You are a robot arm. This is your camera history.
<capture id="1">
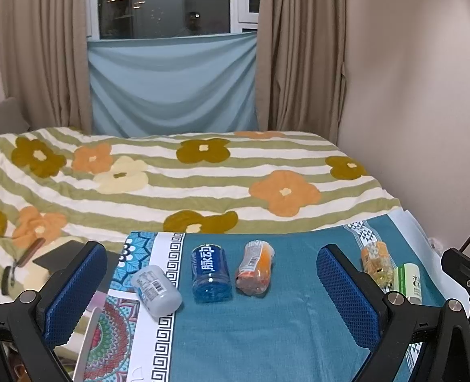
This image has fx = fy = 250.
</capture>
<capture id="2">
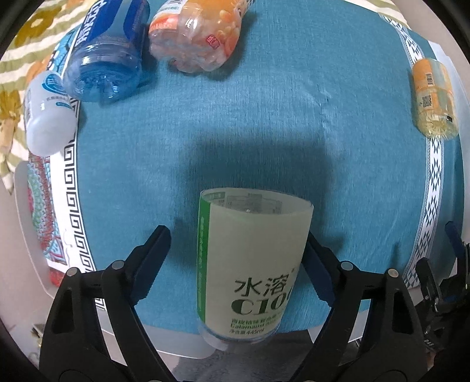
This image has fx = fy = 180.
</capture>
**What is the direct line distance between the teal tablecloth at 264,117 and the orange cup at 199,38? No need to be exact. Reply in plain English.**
Close to 7 centimeters.

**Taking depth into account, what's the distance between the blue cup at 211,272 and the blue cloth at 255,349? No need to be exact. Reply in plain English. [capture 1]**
Looks like 15 centimeters.

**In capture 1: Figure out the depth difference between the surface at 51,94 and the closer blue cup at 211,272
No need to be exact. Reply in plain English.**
Close to 73 centimeters.

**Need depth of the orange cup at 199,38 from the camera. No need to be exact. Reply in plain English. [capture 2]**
The depth is 7 centimeters.

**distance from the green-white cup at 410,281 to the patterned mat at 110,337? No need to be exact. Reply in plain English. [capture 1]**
Just about 52 centimeters.

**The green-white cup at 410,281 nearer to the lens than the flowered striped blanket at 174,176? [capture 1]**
yes

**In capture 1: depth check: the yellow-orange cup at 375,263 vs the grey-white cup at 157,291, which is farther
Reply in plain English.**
The yellow-orange cup, I'd say.

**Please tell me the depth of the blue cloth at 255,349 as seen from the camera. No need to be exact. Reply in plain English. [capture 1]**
Close to 33 centimeters.

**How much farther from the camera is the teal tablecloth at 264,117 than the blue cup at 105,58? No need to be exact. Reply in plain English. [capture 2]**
It's 5 centimeters farther away.

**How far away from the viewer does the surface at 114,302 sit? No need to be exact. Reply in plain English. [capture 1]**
About 37 centimeters from the camera.

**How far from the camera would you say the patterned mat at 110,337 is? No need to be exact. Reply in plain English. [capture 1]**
The camera is 31 centimeters from the patterned mat at 110,337.

